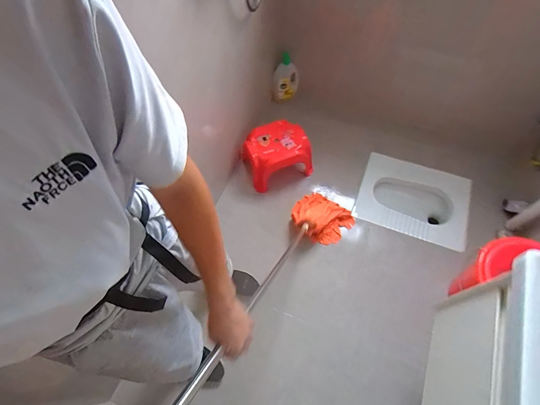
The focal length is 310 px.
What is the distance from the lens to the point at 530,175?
5.441 ft

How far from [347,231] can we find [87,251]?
1.42m

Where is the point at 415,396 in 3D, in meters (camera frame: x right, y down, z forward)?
(0.554, 0.740, 1.169)

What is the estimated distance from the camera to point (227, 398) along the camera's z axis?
4.223 ft

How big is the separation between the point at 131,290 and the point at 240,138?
1.75m

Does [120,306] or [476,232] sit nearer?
[120,306]

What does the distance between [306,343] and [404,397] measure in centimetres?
41.7

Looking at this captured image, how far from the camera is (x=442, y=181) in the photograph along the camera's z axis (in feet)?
5.60

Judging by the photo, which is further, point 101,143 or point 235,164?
point 235,164

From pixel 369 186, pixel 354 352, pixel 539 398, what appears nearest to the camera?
pixel 539 398

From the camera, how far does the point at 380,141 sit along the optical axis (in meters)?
2.15

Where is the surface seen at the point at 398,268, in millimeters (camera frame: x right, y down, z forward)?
(600, 311, 1436)

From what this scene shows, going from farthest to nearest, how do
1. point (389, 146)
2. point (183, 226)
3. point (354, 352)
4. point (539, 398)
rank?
point (389, 146), point (354, 352), point (539, 398), point (183, 226)

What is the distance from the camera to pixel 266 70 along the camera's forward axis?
1.93 meters

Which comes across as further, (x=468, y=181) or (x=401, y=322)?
(x=468, y=181)

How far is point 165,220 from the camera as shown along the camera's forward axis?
54.3cm

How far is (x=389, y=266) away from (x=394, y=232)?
20.2cm

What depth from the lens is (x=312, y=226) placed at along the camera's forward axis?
1468 millimetres

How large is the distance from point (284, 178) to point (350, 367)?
98.4 cm

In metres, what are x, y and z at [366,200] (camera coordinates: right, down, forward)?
(0.573, -0.009, 1.812)

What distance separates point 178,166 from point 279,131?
51.37 inches

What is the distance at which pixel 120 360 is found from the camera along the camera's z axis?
0.57 metres

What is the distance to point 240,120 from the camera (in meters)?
2.08
